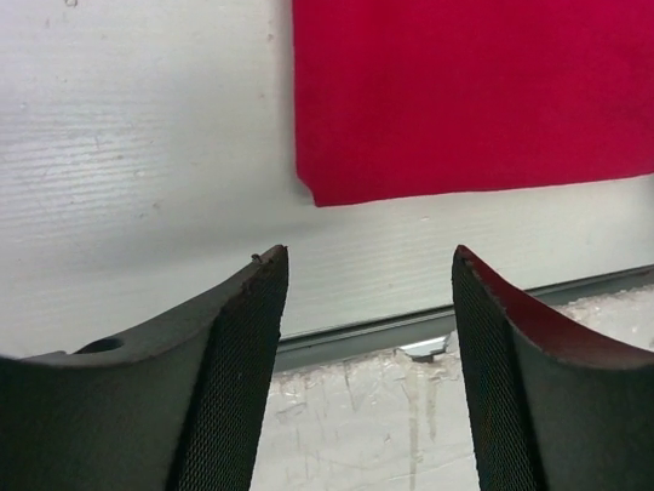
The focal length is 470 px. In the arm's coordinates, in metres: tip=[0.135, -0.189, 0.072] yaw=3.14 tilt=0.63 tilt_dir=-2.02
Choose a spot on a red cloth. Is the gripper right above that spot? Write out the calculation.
Red cloth: pixel (483, 49)
Spot straight below the gripper: (324, 218)
Offset right in the image ≈ 0.067 m
Offset up in the image ≈ 0.072 m
Image right, in the arm's axes = (cos(yaw), sin(yaw)) = (cos(3.14), sin(3.14)) = (-1.000, 0.002)
Image up, in the arm's axes = (-sin(yaw), cos(yaw)) = (-0.002, -1.000)
Move = offset right × image right + offset up × image up = 0.067 × (-1.000, 0.002) + 0.072 × (-0.002, -1.000) = (-0.067, -0.072) m
New position = tip + move = (0.135, -0.189) + (-0.067, -0.072) = (0.068, -0.261) m
Length of the move = √((-0.067)² + (-0.072)²) = 0.098 m
Lined up (within 0.02 m)? 0.098 ≥ 0.02, so no
